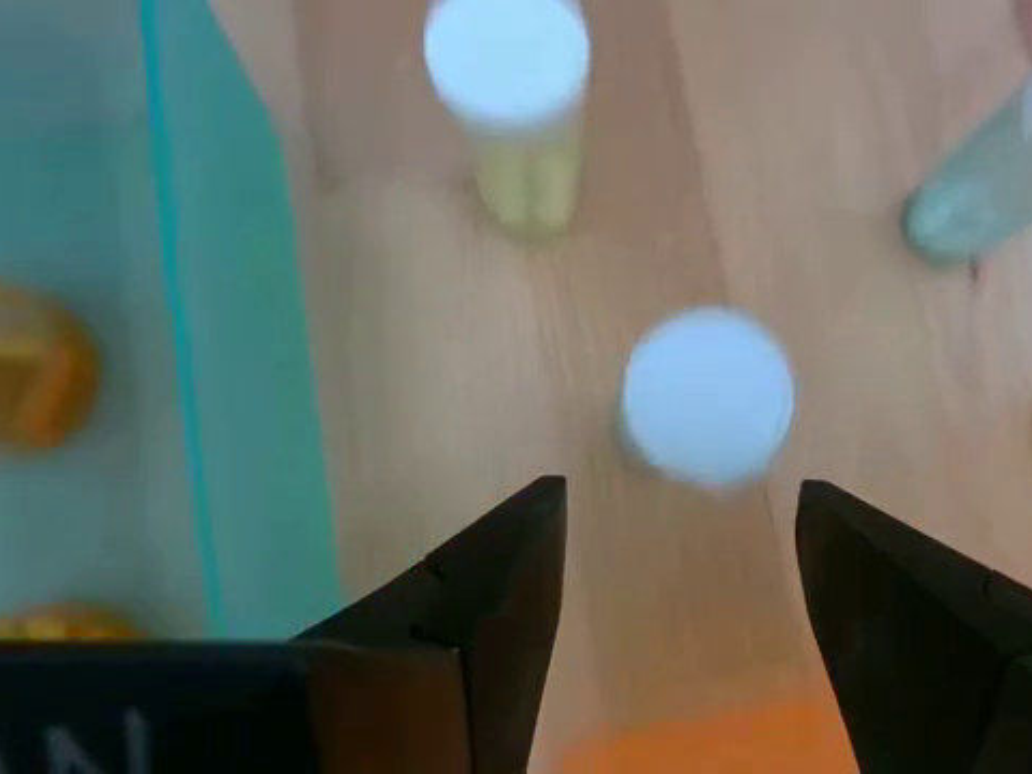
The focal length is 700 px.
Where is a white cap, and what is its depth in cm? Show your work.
Position in the image: (708, 400)
Endpoints: (707, 308), (707, 486)
Span in pixels = 486 - 308 = 178 px
Actual span ~ 2.6 cm
Depth = focal length * actual span / span in pixels = 700 * 2.6 / 178 = 10.2 cm
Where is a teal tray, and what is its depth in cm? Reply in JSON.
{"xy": [106, 168], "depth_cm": 16.3}
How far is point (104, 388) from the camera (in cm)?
15.7
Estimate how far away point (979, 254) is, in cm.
16.9
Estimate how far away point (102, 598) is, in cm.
15.2
